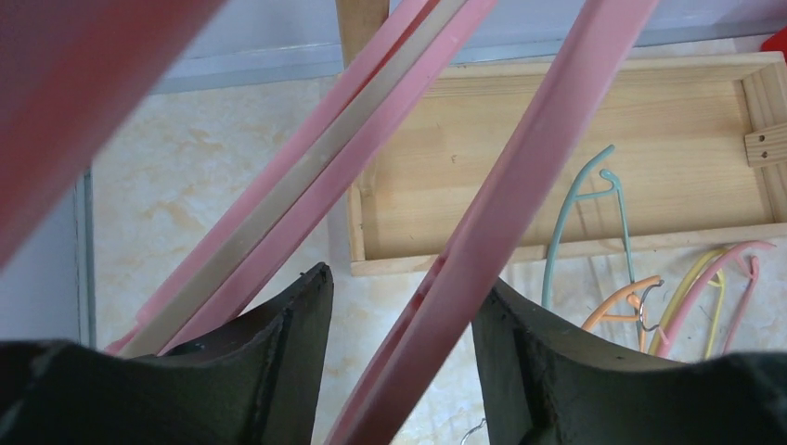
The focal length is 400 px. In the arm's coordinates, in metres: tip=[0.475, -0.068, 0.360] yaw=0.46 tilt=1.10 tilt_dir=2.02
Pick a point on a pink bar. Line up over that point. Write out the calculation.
Pink bar: at (438, 314)
Spot straight below the gripper: (391, 302)
Offset right in the image ~ 0.007 m
Offset up in the image ~ -0.015 m
Image right, in the arm's axes = (cos(yaw), sin(yaw)) = (cos(0.46), sin(0.46)) = (0.896, 0.444)
Image up, in the arm's axes = (-sin(yaw), cos(yaw)) = (-0.444, 0.896)
Move = offset right * image right + offset up * image up = 0.007 * (0.896, 0.444) + (-0.015) * (-0.444, 0.896) = (0.013, -0.010) m
Target = tip + move = (0.475, -0.068) + (0.013, -0.010) = (0.488, -0.078) m
Length of the move = sqrt(0.013**2 + (-0.010)**2) = 0.016 m
Lined up already (within 0.02 m)? 0.016 < 0.02, so yes
